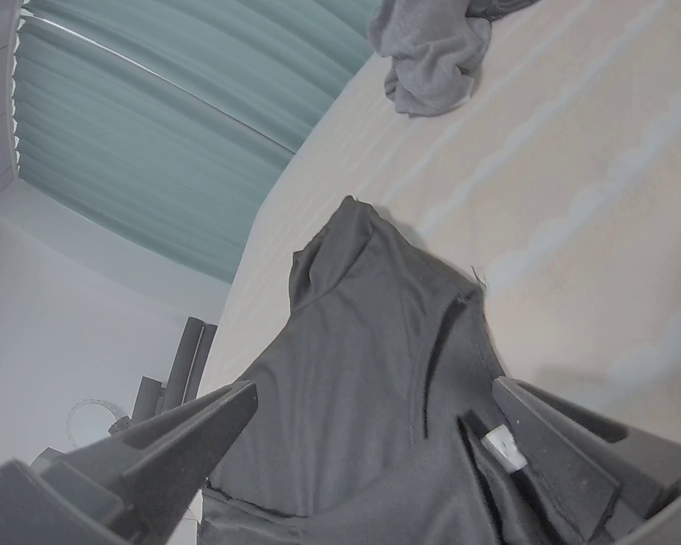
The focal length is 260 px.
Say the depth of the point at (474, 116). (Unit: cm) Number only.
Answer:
19.3
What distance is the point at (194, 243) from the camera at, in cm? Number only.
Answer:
221.8
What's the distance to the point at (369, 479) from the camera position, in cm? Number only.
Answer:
14.3
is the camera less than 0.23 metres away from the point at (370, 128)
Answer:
Nope.
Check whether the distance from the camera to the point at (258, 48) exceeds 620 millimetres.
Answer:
Yep.
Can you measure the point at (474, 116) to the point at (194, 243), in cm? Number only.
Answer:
249.9
